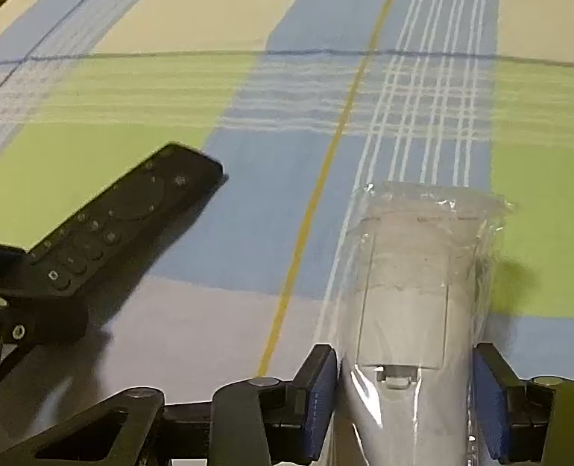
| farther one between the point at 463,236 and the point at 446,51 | the point at 446,51 |
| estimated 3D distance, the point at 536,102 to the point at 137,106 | 230 millimetres |
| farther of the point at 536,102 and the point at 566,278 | the point at 536,102 |
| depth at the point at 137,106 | 327 millimetres |
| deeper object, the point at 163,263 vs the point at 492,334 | the point at 163,263 |
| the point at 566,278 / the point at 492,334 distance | 40 millimetres |
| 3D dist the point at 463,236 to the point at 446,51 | 196 millimetres |
